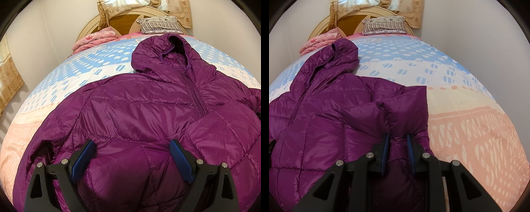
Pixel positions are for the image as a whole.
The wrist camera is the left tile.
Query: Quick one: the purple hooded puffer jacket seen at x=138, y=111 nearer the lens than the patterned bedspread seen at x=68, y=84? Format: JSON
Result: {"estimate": true}
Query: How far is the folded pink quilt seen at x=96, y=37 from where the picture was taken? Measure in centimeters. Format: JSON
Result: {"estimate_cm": 88.1}
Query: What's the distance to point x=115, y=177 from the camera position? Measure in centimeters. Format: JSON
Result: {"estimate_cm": 7.3}
